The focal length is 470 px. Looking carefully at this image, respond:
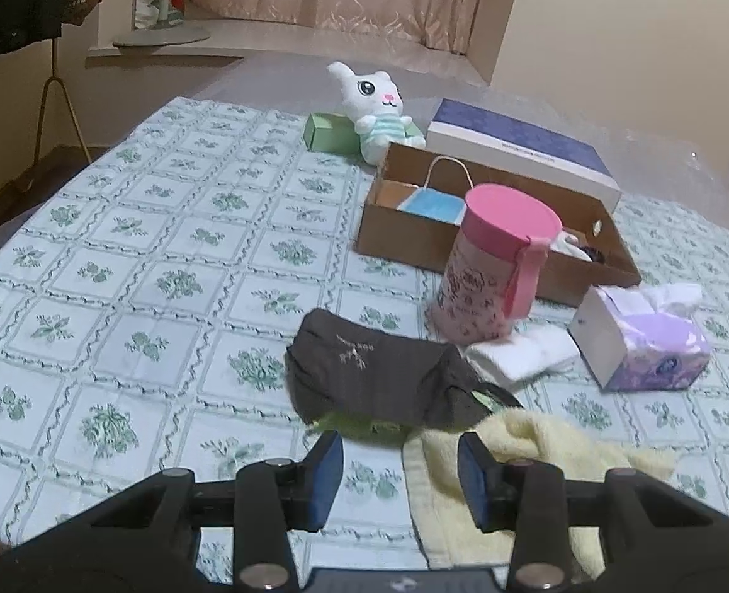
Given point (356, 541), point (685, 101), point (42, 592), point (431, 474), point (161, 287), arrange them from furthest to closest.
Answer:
point (685, 101) → point (161, 287) → point (431, 474) → point (356, 541) → point (42, 592)

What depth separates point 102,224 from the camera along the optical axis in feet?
1.609

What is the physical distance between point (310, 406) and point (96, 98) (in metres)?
1.743

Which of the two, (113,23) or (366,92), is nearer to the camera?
(366,92)

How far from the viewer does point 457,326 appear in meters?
0.443

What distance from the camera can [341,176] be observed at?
26.79 inches

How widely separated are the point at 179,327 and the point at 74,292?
0.130 m

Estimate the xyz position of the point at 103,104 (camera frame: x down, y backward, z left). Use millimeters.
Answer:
(-748, -1498, 1013)

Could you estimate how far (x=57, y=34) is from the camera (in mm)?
766

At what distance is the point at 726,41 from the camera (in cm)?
117.2

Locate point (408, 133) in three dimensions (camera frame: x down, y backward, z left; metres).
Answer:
(-0.280, -0.769, -0.072)

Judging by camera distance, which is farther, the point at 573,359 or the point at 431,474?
the point at 573,359

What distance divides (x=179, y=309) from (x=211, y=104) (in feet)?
1.919

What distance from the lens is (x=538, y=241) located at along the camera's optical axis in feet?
1.184

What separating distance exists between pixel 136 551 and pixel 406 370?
0.309m

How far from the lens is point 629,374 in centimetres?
40.3

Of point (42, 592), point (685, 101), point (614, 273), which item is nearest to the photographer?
point (42, 592)

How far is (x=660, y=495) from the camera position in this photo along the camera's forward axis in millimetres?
71

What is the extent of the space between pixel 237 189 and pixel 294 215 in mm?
99

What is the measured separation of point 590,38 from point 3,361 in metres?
1.725

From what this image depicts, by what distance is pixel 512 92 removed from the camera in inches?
57.30

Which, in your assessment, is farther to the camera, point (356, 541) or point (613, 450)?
point (613, 450)

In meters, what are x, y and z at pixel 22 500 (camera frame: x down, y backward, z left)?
(0.138, -0.245, 0.249)
